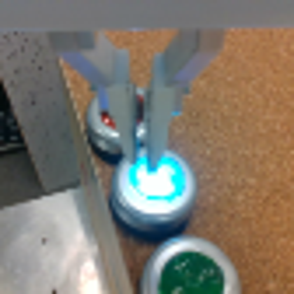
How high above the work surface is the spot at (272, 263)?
0in

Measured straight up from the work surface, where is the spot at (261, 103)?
0in

